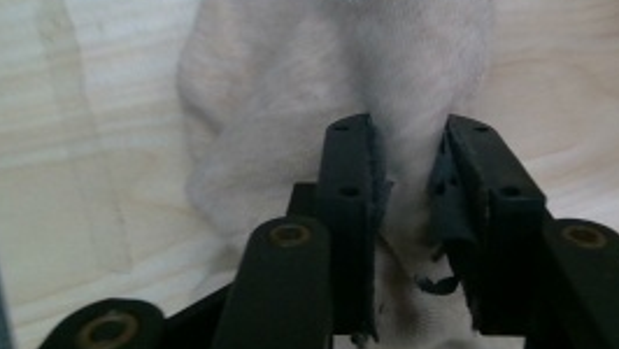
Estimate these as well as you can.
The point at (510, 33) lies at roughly 5.8 in from the camera.
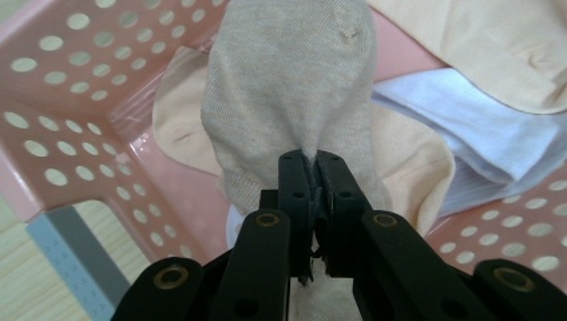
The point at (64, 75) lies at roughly 5.5 in from the camera.
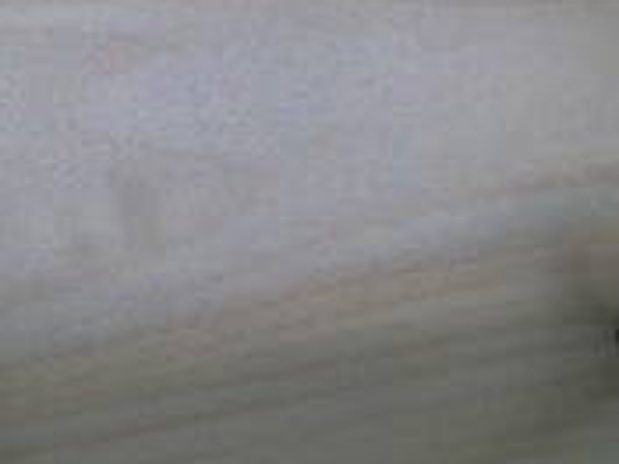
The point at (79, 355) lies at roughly 3.7 in from the camera.
